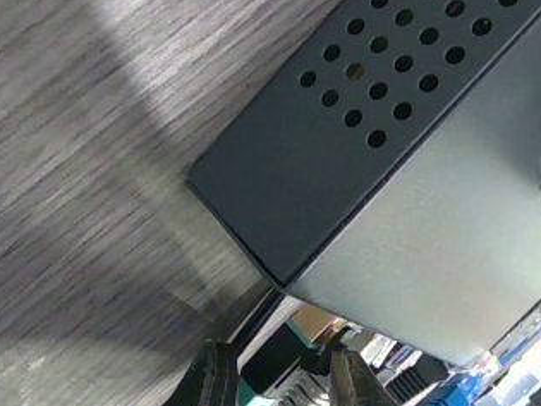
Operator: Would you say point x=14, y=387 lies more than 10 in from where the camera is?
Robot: no
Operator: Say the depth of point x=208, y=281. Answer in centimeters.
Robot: I'd say 13.0 cm.
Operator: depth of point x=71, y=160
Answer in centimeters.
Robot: Roughly 8.7 cm.
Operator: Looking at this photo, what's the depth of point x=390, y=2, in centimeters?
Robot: 9.6 cm, roughly.
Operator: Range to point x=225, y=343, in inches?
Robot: 5.6 in or so.
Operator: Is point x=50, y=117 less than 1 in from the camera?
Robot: no
